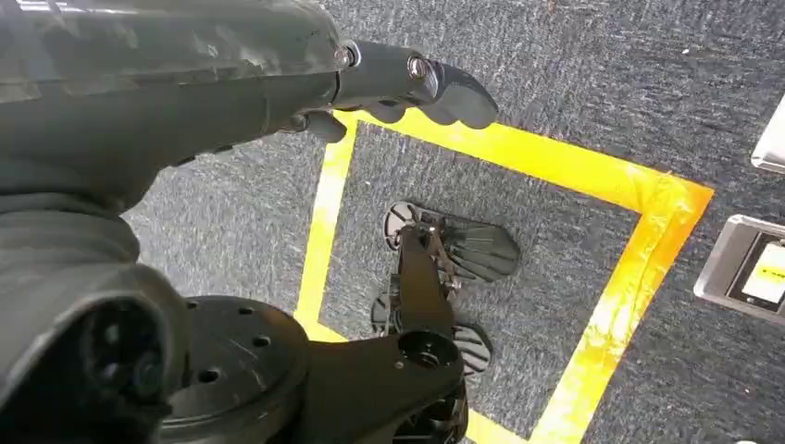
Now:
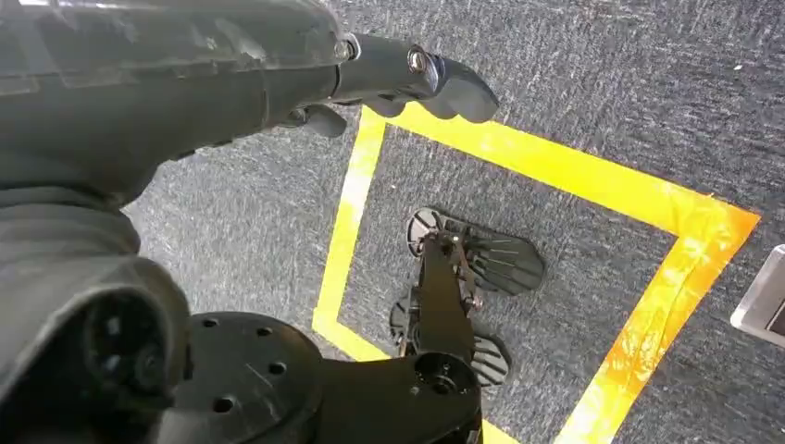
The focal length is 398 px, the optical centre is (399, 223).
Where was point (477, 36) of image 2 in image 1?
[442, 31]
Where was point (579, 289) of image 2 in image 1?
[554, 272]
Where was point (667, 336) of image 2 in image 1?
[638, 310]
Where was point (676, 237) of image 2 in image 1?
[640, 214]
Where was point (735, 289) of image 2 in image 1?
[696, 260]
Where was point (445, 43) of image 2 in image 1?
[412, 39]
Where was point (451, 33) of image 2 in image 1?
[417, 29]
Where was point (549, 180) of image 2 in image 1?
[519, 167]
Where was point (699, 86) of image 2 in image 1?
[652, 70]
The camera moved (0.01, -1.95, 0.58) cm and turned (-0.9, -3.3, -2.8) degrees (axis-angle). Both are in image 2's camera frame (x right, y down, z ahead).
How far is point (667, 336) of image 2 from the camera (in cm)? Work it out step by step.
In image 1: (638, 310)
Lens distortion: small
Corrected for the turn = (638, 310) rotated by (0.9, 3.3, 2.8) degrees = (665, 319)
Shift in y = 319 - 336 = -17 px
Pixels from centre = 319 - 223 = 96 px
Depth = (focal length * move down - pixels from centre * move ahead) / shift = (398 * (-1.95) - 96 * 0.58) / (-17) = (-776.1 - 55.68) / (-17) = -831.78 / (-17) = 48.9 cm
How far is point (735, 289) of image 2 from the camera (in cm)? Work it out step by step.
In image 1: (696, 260)
Lens distortion: small
Corrected for the turn = (696, 260) rotated by (0.9, 3.3, 2.8) degrees = (731, 271)
Shift in y = 271 - 289 = -18 px
Pixels from centre = 271 - 223 = 48 px
Depth = (focal length * move down - pixels from centre * move ahead) / shift = (398 * (-1.95) - 48 * 0.58) / (-18) = (-776.1 - 27.84) / (-18) = -803.94 / (-18) = 44.7 cm
